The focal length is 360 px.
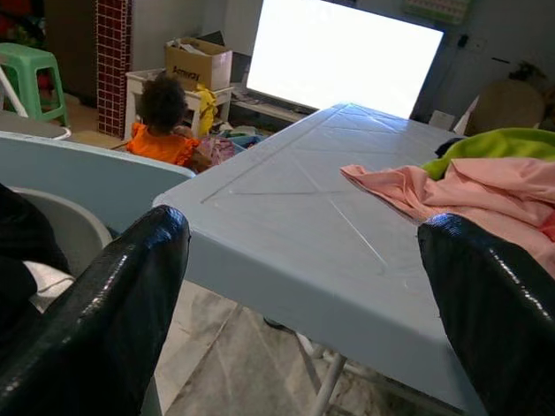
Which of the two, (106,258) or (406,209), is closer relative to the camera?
(106,258)

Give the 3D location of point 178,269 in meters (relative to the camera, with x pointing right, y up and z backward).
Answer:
(-0.025, -0.016, -0.091)

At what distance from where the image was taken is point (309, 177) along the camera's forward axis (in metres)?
0.341

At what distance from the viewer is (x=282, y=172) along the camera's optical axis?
33.6cm

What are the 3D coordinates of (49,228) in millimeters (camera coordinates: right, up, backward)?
(-305, -27, -477)

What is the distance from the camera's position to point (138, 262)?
71 millimetres

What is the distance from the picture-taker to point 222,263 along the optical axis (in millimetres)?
216

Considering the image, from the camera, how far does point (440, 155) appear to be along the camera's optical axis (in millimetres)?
540

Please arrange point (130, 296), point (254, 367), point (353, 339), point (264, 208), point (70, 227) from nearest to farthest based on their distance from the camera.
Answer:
point (130, 296) < point (353, 339) < point (264, 208) < point (70, 227) < point (254, 367)

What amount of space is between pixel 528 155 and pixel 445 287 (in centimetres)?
39.6

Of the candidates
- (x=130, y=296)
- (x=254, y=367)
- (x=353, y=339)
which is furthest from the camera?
(x=254, y=367)

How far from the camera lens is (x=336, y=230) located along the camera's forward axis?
10.27 inches

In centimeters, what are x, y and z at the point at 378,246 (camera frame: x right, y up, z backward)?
(7.2, -2.8, -25.4)

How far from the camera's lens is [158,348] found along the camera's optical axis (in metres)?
0.081

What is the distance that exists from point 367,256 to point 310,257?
42 millimetres

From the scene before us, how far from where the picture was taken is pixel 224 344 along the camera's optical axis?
105.1 centimetres

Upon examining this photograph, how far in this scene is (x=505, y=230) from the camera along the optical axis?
29.0 centimetres

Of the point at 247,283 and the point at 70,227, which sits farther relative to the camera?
the point at 70,227

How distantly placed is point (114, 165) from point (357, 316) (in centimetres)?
44.3

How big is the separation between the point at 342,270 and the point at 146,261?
0.522ft

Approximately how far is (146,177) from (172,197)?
1.062ft

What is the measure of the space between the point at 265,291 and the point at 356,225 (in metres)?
0.102

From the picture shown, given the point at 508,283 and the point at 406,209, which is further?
the point at 406,209
